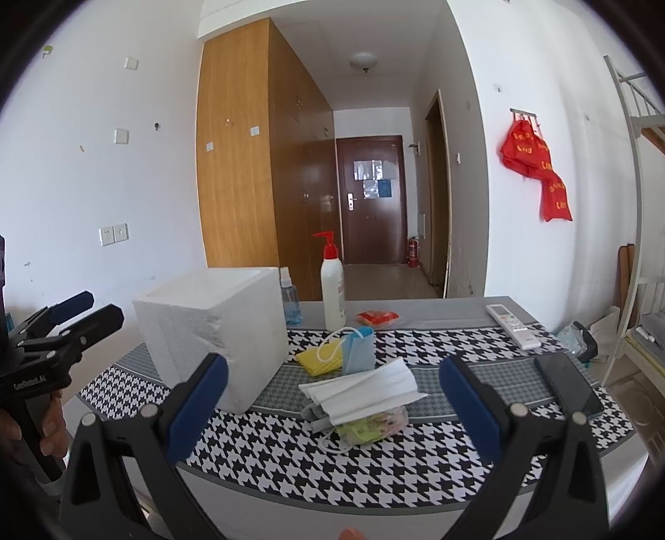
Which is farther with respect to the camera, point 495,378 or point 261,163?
point 261,163

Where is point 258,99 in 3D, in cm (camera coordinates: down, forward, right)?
(-118.7, 127.7, -48.3)

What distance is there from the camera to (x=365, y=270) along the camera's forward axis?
3741mm

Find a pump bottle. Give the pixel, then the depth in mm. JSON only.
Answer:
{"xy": [333, 287], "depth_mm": 487}

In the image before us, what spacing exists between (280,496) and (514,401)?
31.5cm

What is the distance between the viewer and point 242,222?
1.565 metres

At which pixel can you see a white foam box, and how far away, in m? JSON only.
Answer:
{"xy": [216, 328], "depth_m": 0.257}

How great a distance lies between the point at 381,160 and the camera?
11.629 ft

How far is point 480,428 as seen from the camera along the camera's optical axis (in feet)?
0.213

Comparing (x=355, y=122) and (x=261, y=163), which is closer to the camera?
(x=261, y=163)

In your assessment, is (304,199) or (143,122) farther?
(304,199)

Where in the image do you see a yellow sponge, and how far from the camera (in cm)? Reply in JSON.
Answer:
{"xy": [322, 362], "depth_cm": 39.5}

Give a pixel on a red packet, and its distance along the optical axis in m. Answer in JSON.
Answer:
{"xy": [376, 318], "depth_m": 0.512}

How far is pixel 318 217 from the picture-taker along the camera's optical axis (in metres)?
2.578

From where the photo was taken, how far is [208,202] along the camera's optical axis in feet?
5.114

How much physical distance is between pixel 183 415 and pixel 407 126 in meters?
4.236

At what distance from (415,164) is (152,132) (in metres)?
3.471

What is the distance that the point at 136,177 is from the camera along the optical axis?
0.994 meters

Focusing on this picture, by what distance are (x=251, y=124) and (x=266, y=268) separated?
56.44 inches

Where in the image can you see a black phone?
(567, 384)

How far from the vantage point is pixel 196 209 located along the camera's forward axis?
1553 millimetres

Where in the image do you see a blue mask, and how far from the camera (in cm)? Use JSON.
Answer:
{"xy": [358, 351], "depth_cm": 32.6}

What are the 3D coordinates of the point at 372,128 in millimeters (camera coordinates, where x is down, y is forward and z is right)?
(-2388, 3403, 612)
